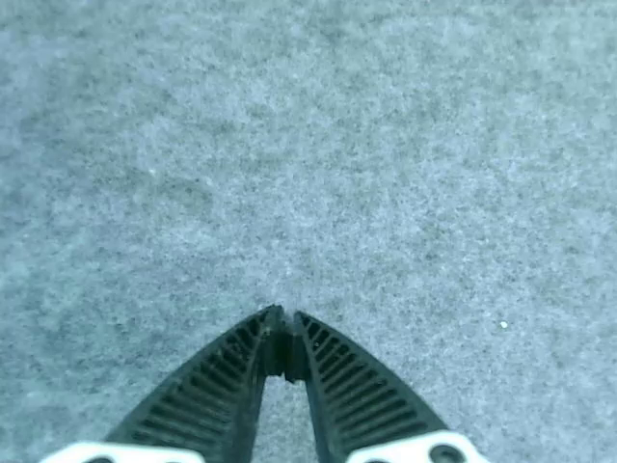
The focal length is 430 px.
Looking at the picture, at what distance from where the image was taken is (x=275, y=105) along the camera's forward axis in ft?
0.508

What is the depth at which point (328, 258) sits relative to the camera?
0.146 meters

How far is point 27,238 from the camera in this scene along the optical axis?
0.138 meters

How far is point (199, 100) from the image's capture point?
0.501ft

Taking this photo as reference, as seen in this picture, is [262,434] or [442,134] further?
[442,134]

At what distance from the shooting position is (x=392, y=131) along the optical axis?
158 mm

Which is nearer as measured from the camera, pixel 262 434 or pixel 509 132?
pixel 262 434

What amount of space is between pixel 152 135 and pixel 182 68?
0.089 feet

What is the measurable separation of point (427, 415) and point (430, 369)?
0.195ft

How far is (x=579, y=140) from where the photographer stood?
0.164m

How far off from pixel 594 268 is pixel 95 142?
178 mm

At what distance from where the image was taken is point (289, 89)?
15.7 cm

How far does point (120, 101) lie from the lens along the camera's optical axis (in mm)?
150

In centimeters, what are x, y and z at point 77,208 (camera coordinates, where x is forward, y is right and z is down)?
(14.1, -7.8, -0.7)

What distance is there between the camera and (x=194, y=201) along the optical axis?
14.5cm

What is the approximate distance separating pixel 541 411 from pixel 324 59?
142 mm

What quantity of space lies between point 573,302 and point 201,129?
0.466ft

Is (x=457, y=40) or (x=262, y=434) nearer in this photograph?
(x=262, y=434)

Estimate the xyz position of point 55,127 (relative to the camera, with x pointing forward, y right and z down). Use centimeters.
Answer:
(14.6, -8.8, -3.5)

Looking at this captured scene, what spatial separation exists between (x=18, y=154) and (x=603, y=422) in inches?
8.38

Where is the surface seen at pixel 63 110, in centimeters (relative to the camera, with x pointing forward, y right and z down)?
(14.7, -8.7, -4.1)
